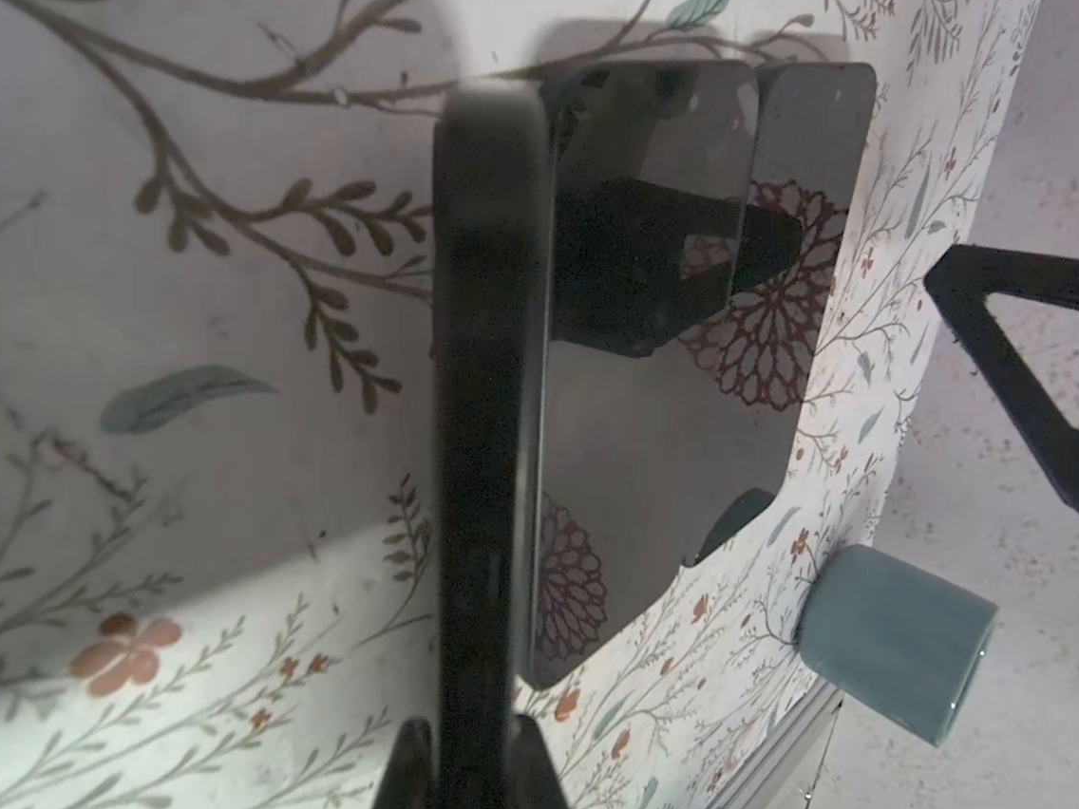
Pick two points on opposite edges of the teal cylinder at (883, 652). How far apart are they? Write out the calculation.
Physical size ≈ 7.3 cm
Opposite edges: (860, 701), (923, 570)
Apparent size = sqrt((923 - 860)^2 + (701 - 570)^2) = 145 px
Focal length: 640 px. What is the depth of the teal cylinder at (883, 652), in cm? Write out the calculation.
Distance from the camera = focal length * physical size / apparent size = 640 * 7.3 / 145 = 32.2 cm
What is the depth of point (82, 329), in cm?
8.2
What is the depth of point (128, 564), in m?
0.095
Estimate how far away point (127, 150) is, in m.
0.080
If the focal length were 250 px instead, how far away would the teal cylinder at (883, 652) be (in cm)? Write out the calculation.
Distance from the camera = focal length * physical size / apparent size = 250 * 7.3 / 145 = 12.6 cm
